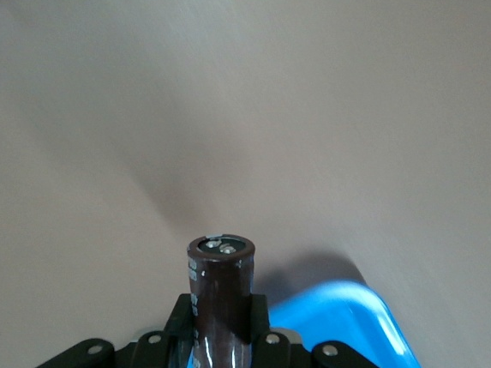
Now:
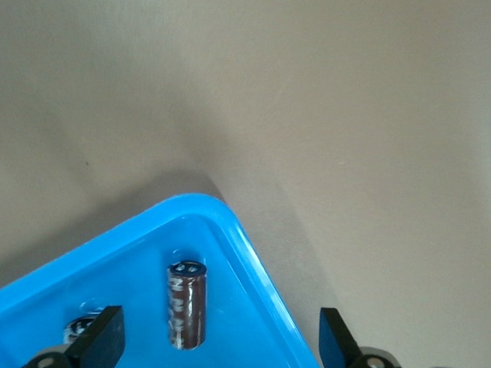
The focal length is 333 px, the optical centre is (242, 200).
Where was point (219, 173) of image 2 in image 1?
[359, 253]
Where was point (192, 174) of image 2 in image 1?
[331, 254]
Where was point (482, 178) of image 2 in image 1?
out of view
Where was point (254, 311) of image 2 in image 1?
out of view
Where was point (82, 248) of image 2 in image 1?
hidden
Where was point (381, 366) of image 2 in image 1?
on the gripper
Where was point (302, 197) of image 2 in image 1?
[446, 275]
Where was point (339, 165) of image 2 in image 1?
[489, 241]
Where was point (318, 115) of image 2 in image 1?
[465, 190]
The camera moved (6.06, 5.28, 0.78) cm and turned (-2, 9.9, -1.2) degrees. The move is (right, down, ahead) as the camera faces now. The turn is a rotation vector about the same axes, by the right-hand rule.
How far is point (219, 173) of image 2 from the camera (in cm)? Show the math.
In image 1: (359, 253)
Lens distortion: small
With the camera's turn undone = (359, 253) rotated by (2, -9.9, 1.2) degrees = (296, 241)
Parallax in x = 296 - 219 = 77 px
Pixels from centre = 296 - 242 = 54 px
Depth = (focal length × move right - pixels from centre × move ahead) / parallax = (333 × 6.06 - 54 × 0.78) / 77 = (2017.98 - 42.12) / 77 = 1975.86 / 77 = 25.7 cm
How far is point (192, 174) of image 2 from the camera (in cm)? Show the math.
In image 1: (331, 254)
Lens distortion: small
With the camera's turn undone = (331, 254) rotated by (2, -9.9, 1.2) degrees = (270, 242)
Parallax in x = 270 - 192 = 78 px
Pixels from centre = 270 - 242 = 28 px
Depth = (focal length × move right - pixels from centre × move ahead) / parallax = (333 × 6.06 - 28 × 0.78) / 78 = (2017.98 - 21.84) / 78 = 1996.14 / 78 = 25.6 cm
